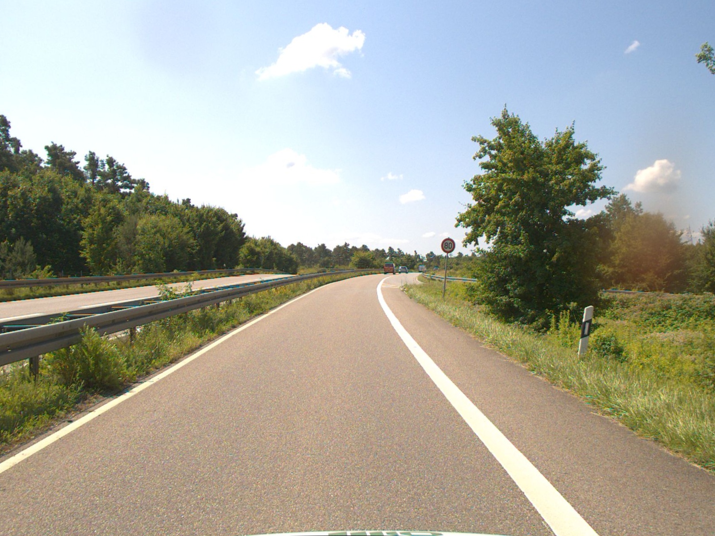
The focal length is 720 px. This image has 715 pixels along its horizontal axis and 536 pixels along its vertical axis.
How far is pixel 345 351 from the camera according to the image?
1276 centimetres

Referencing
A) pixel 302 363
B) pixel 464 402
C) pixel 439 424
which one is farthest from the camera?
pixel 302 363

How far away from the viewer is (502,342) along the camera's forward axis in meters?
13.7

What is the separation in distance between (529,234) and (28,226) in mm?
55054

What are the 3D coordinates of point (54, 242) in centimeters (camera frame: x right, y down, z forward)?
(-2738, -219, 6486)

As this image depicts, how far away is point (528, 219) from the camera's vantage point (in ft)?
68.9

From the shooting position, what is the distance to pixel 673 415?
6.79 meters

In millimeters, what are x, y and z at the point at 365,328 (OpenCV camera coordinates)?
(207, 1406, 17608)

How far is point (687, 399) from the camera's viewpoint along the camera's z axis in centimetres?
742

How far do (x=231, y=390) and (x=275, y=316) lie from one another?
1196 cm

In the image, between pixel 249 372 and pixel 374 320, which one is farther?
pixel 374 320

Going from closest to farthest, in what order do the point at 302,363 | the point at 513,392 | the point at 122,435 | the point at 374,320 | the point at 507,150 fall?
the point at 122,435 < the point at 513,392 < the point at 302,363 < the point at 374,320 < the point at 507,150

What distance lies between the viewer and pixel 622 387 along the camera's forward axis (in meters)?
8.16

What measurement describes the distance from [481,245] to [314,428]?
17269mm

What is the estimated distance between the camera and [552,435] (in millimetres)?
6717

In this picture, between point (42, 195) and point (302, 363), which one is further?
point (42, 195)

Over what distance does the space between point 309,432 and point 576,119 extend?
1678 centimetres

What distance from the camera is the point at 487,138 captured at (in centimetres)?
2268

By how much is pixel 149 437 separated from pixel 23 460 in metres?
1.05

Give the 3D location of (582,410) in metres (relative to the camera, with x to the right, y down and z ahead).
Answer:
(2.45, 1.48, 7.91)

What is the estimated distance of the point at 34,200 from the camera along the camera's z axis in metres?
65.3

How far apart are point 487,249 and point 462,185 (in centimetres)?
219
